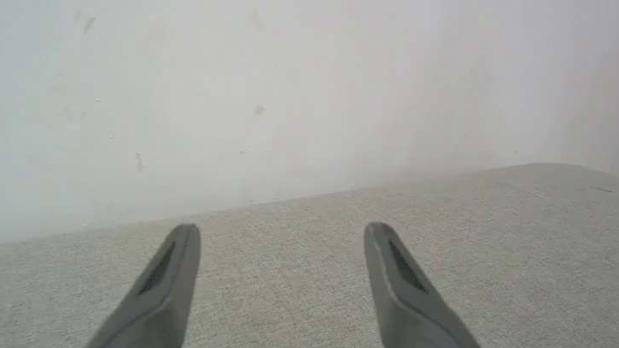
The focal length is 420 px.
Prompt: Check which of the spot at (x=323, y=46) and the spot at (x=535, y=338) is farther from the camera.
Response: spot at (x=323, y=46)

Prompt: Tell me the distance from the camera to the spot at (x=318, y=125). I need it in cm. Number only.
Response: 49

Prompt: Can you tell how far the spot at (x=69, y=192) is from the camera? I need it in cm. Number only.
Response: 40

Prompt: Check: the spot at (x=195, y=67) nearer than 30 cm to camera? Answer yes or no.
Response: no

Prompt: Give me the range from the camera to the spot at (x=348, y=188). I need it in cm. Number only.
Response: 56

Prompt: How far from the camera would you say the spot at (x=573, y=345) is? I need it in cm. Number only.
Response: 23

Prompt: If you stretched a string from the spot at (x=573, y=345) straight to the spot at (x=195, y=67), how long would it be? I need it in cm. Number only.
Response: 36

